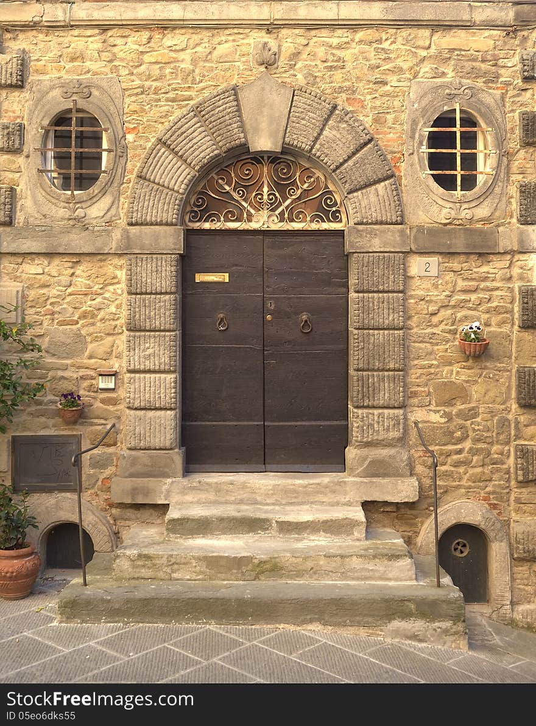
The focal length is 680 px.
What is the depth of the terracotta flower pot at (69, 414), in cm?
582.0
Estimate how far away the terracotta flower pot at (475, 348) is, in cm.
584.0
